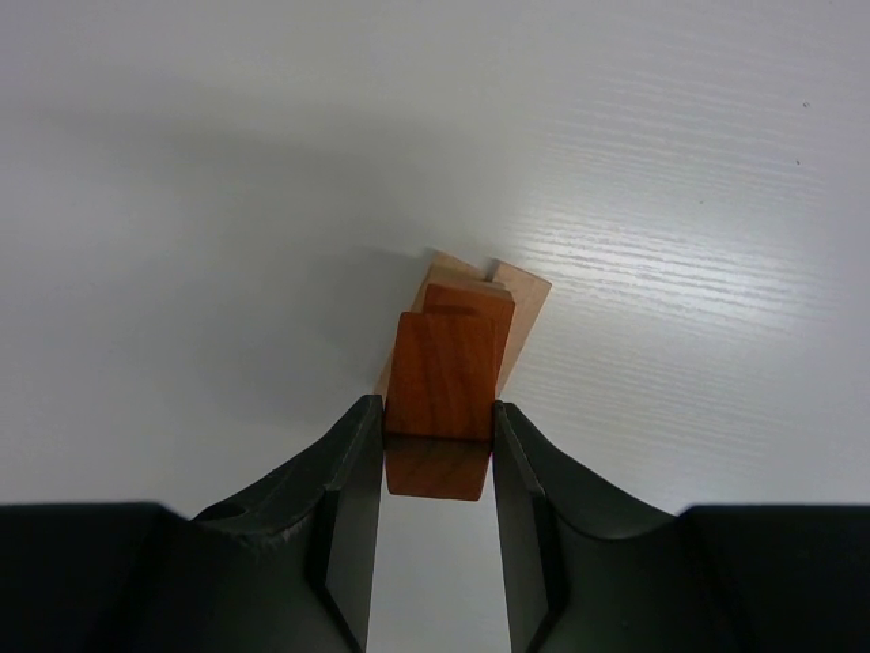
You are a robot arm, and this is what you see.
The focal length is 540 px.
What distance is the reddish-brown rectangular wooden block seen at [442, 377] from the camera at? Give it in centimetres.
roughly 14.4cm
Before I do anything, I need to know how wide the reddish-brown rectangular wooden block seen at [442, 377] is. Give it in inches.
roughly 1.1in
